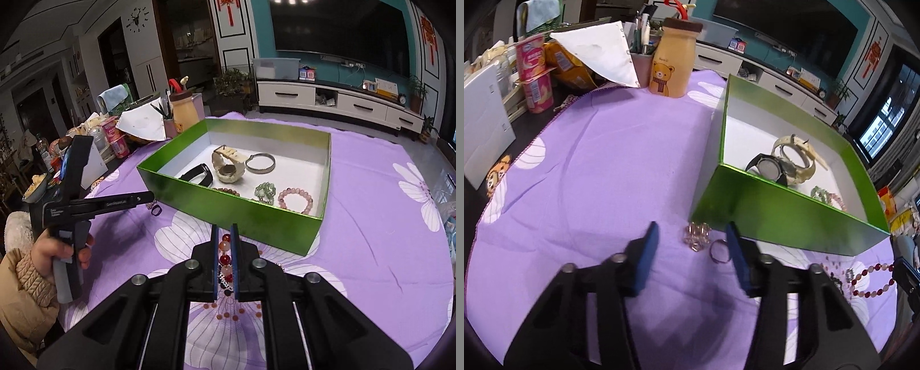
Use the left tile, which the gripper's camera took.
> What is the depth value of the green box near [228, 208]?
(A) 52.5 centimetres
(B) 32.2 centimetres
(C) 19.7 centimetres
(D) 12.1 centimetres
C
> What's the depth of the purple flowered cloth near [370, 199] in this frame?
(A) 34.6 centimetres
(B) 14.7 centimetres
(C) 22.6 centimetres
C
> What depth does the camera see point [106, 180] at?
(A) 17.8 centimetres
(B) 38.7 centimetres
B
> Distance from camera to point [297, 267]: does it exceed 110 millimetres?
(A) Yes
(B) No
A
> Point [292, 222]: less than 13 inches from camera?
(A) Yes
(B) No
A
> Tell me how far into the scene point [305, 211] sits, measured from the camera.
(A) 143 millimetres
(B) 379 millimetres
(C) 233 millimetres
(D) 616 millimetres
C
